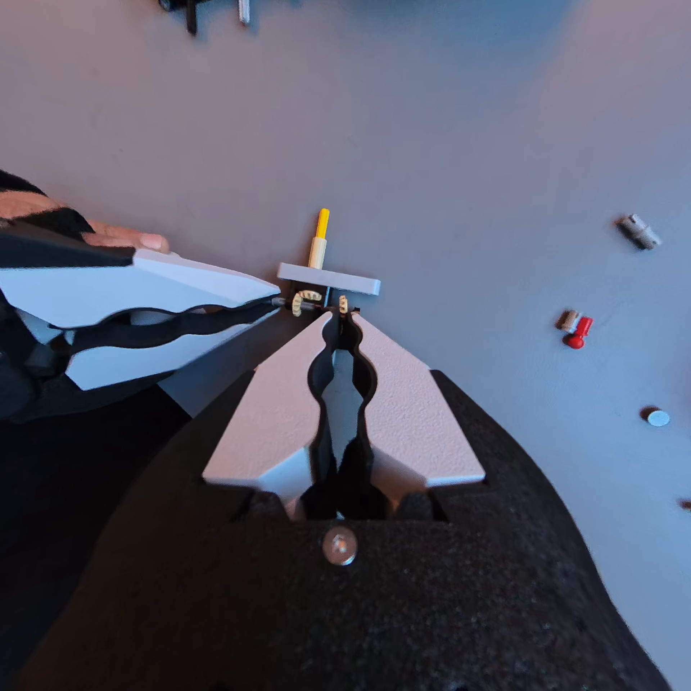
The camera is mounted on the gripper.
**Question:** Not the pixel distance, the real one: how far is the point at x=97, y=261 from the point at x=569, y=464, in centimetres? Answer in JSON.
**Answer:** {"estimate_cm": 22.9}

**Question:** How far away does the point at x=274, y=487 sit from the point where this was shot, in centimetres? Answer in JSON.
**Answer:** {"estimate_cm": 6.5}

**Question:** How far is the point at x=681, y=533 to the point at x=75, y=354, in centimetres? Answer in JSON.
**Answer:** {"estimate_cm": 29.1}

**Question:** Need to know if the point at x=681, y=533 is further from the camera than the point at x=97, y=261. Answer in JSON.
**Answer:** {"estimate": true}

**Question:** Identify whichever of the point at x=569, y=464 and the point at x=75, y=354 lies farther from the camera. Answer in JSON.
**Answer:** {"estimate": "point at x=569, y=464"}

